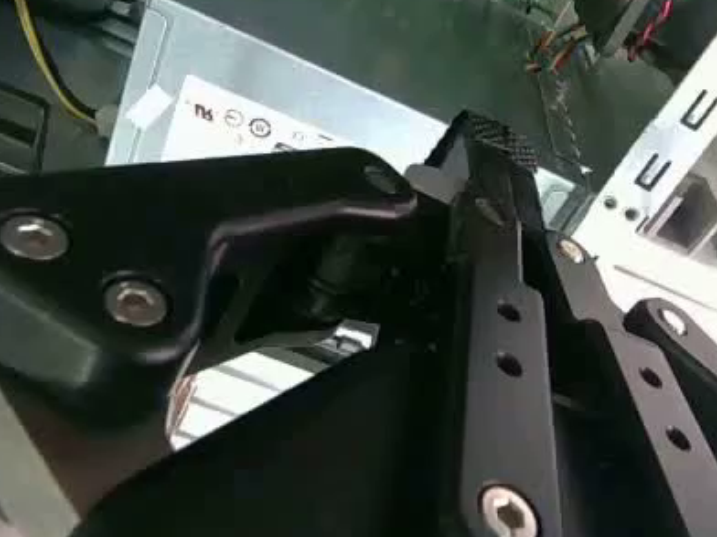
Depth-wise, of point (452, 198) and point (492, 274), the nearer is point (492, 274).
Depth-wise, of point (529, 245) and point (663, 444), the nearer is point (663, 444).
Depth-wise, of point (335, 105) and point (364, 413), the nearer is point (364, 413).
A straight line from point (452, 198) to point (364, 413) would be 2.1 in long.
